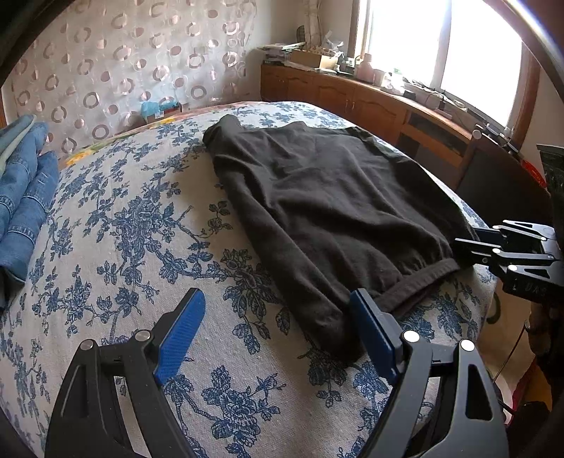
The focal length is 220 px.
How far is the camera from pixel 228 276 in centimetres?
13.5

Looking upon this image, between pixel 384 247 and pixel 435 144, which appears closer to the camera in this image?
pixel 384 247

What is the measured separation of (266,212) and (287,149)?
4.07 inches

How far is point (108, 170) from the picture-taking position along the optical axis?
8.44 inches

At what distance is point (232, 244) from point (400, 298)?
0.12 m

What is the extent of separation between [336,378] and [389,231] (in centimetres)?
11.2

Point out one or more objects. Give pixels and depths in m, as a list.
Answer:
- blue-flowered cushion (140, 218): 0.162 m
- wooden cabinet (352, 98): 1.169 m

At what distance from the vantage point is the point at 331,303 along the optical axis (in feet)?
0.37

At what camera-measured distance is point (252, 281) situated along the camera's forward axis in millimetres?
133

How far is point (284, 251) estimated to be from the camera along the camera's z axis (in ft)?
0.45

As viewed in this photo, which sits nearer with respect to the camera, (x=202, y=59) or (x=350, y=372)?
(x=350, y=372)

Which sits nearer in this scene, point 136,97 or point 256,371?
point 256,371

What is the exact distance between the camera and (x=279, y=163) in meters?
0.20

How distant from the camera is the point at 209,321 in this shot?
0.373ft

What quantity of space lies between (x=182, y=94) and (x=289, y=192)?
1948 mm

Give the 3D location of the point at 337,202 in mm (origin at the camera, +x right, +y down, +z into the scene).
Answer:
(49, -28, 170)

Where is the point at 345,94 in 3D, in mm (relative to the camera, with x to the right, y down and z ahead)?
(471, -956, 1190)

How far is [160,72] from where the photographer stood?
1218 mm
